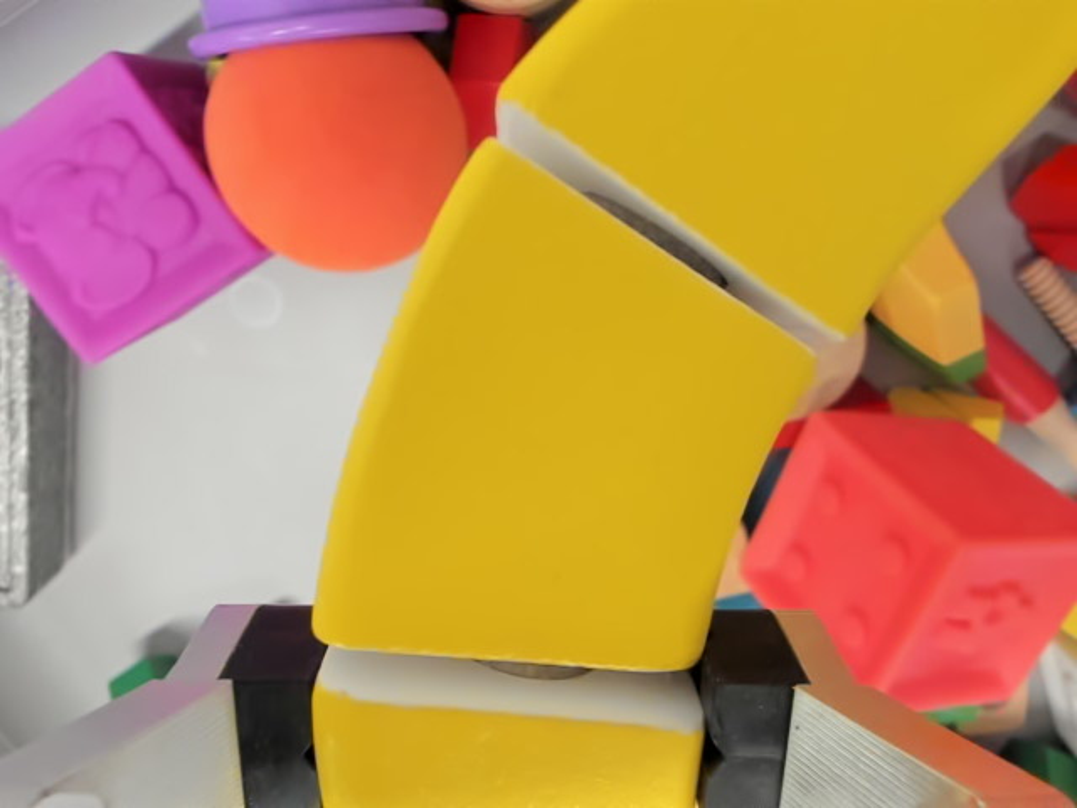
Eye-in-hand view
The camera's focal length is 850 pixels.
1. what depth is the magenta cube @ x=108, y=202 at
20.5 centimetres
2. Estimate the true distance between the segmented yellow banana toy @ x=571, y=423 and the magenta cube @ x=108, y=202.
16.9 centimetres
3. Could you tell me whether the orange ball would fit into a gap 9.2 centimetres wide? Reply YES or NO.
YES
4. Compare the depth of the orange ball and the segmented yellow banana toy. Which is farther?
The orange ball
